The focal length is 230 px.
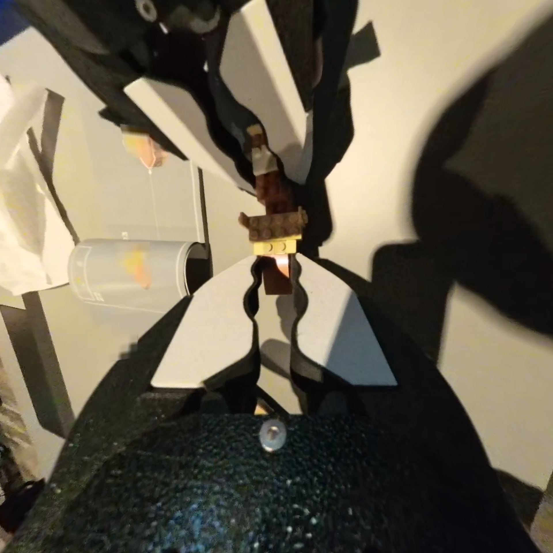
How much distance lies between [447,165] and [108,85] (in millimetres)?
178

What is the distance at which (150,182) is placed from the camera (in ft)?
0.698

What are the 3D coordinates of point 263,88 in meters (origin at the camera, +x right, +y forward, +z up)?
(-0.006, 0.097, 0.078)

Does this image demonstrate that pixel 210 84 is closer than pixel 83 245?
Yes

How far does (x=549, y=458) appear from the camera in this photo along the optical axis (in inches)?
6.15

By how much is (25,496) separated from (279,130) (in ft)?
9.682

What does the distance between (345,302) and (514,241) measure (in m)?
0.124

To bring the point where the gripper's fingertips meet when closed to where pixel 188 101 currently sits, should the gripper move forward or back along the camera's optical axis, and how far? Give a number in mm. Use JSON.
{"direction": "back", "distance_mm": 40}

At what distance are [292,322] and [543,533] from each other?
0.774 ft

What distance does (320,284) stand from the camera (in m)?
0.101

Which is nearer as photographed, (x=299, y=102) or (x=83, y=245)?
(x=299, y=102)

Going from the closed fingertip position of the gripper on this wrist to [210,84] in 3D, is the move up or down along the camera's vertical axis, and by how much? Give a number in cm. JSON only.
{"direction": "up", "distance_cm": 10.9}

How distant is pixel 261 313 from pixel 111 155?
20.9 cm

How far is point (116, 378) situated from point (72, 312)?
344 mm

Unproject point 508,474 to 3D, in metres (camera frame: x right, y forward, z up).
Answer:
(0.168, 0.168, -0.144)

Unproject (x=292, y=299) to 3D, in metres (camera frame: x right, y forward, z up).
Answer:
(0.013, 0.196, -0.020)

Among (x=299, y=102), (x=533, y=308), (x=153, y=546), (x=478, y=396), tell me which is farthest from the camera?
(x=478, y=396)

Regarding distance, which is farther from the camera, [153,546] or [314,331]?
[314,331]

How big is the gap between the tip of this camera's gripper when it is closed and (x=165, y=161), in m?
0.144

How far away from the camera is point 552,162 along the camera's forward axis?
12.2cm

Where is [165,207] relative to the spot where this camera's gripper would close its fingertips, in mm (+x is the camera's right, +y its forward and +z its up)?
(-102, 70, 53)

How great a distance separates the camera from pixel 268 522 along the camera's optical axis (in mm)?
38

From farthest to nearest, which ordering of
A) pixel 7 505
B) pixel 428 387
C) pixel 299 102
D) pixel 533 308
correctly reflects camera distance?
pixel 7 505, pixel 533 308, pixel 299 102, pixel 428 387

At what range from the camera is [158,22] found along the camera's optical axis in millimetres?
77

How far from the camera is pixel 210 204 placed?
0.201 m

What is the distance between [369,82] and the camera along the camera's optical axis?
14.1 cm

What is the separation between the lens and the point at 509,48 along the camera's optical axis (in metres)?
0.117
